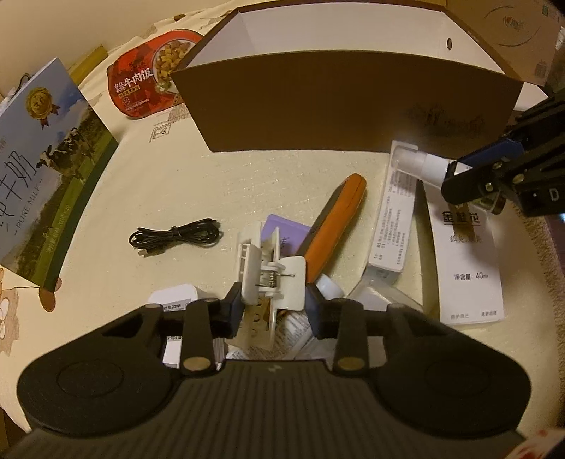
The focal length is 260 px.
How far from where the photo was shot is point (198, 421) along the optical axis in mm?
41

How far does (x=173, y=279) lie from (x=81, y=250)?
169mm

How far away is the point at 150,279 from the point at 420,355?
0.248 meters

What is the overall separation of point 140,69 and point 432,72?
1.397 feet

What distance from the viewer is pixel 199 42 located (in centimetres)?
25.2

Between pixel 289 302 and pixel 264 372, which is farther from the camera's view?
pixel 289 302

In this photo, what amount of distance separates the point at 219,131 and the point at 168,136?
0.127 metres

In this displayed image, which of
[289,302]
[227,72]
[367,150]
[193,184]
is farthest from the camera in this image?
[193,184]

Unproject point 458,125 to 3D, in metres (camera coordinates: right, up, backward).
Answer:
(0.180, 0.097, -0.198)

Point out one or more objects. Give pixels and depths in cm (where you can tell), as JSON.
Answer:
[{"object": "milk carton", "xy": [42, 170]}, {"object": "purple card", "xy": [286, 230]}, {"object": "bottle", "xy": [420, 164], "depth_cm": 15.7}, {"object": "red food bowl", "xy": [148, 85], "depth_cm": 37.0}, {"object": "coiled black cable", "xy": [177, 235]}]

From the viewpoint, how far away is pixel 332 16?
0.314m

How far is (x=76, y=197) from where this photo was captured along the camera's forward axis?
30.5 cm

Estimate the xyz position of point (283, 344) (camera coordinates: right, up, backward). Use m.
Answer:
(0.006, -0.085, -0.174)

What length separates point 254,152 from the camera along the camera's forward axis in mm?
297

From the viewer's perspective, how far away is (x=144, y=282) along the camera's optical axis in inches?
9.48

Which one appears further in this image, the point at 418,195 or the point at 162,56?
the point at 162,56

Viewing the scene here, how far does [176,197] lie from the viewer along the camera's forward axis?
287 mm

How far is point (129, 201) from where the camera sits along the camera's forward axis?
0.304 metres
